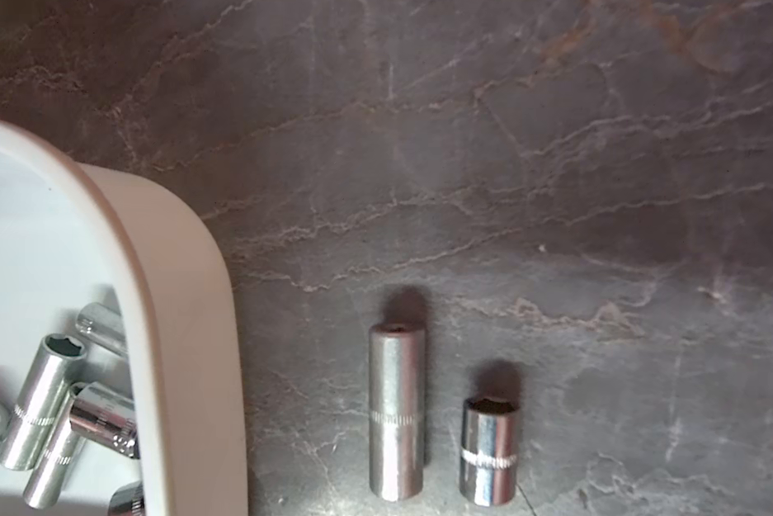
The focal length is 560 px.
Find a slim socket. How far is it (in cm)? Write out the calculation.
Position in the image: (397, 344)
Endpoints: (395, 500), (397, 324)
Size in the image = √((397 - 395)² + (500 - 324)²) = 176 px
True size ≈ 5.0 cm
Depth = focal length × true size / size in the image = 560 × 5.0 / 176 = 15.9 cm
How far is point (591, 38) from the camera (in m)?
0.151
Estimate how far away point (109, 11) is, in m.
0.184
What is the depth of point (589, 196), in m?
0.156
